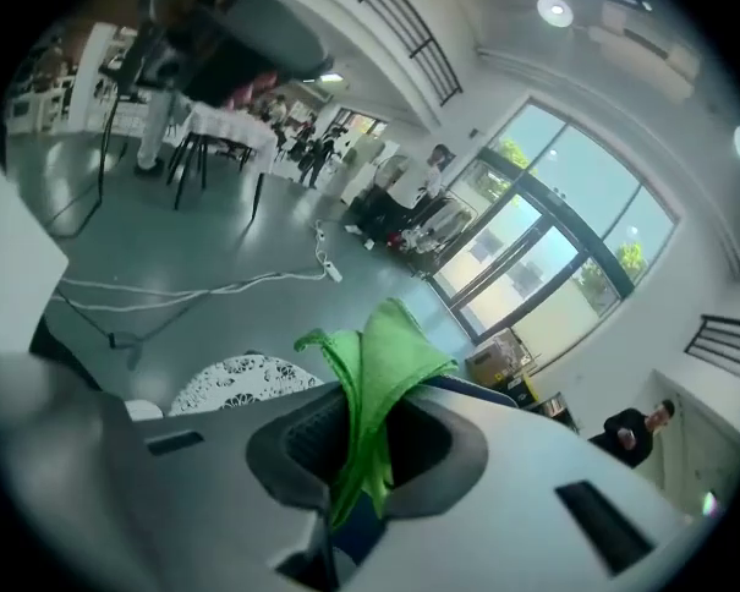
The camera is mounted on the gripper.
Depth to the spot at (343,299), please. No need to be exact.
Approximately 1.5 m
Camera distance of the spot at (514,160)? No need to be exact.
Approximately 2.1 m
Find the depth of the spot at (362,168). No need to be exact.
Approximately 3.3 m
